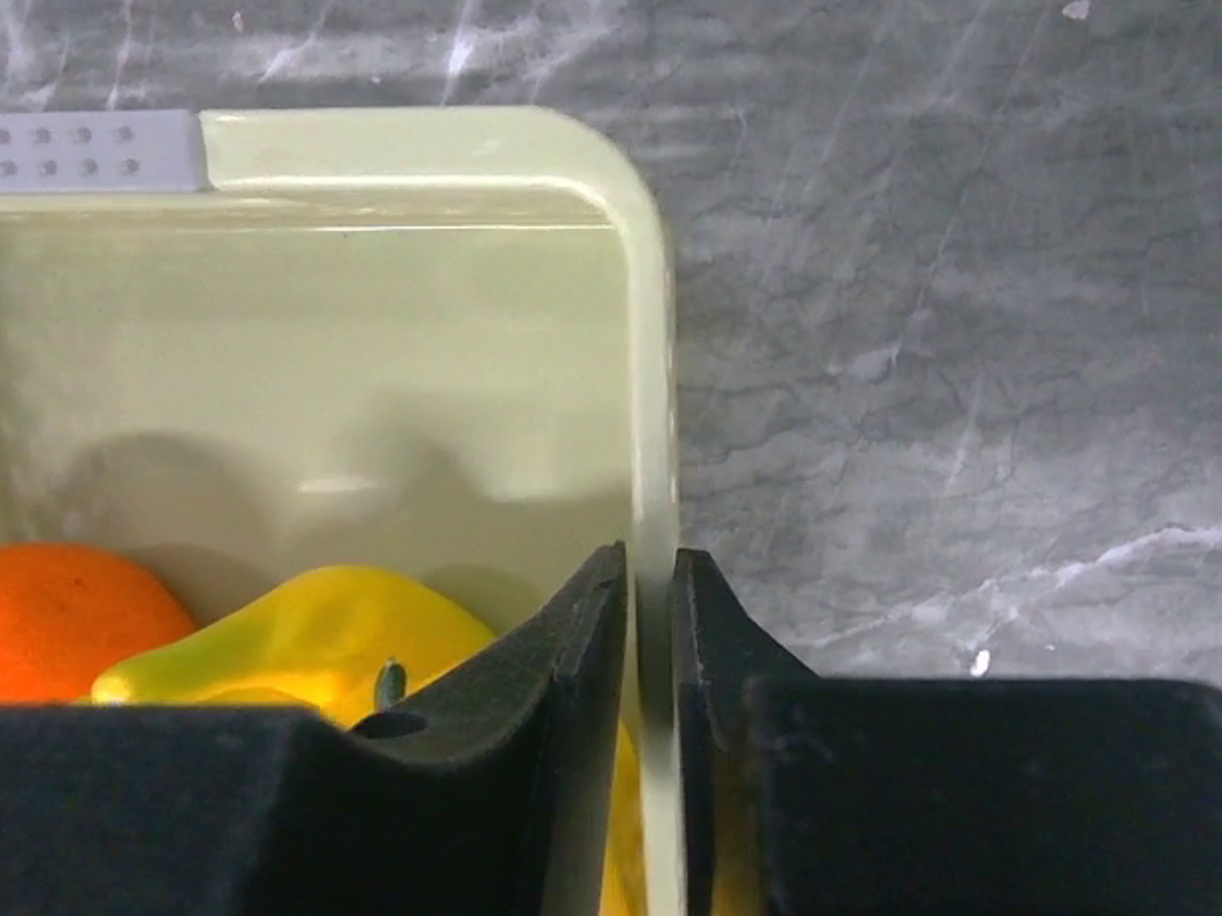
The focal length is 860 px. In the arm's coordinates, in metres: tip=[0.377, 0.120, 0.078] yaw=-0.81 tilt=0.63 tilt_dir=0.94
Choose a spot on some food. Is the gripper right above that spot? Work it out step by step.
Food: at (10, 620)
Going straight down, the gripper lands at: (698, 466)
Error right in the picture ≈ -0.144 m
Error up in the picture ≈ -0.025 m
Picture right, in the arm's axes = (cos(yaw), sin(yaw)) = (cos(-0.81), sin(-0.81)) = (0.689, -0.724)
Picture up, in the arm's axes = (-sin(yaw), cos(yaw)) = (0.724, 0.689)
Move = error right · picture right + error up · picture up = -0.144 · (0.689, -0.724) + (-0.025) · (0.724, 0.689) = (-0.117, 0.087) m
New position = tip + move = (0.377, 0.120) + (-0.117, 0.087) = (0.260, 0.207) m
Distance to move = √((-0.117)² + 0.087²) = 0.146 m
Lined up (within 0.02 m)? 0.146 ≥ 0.02, so no
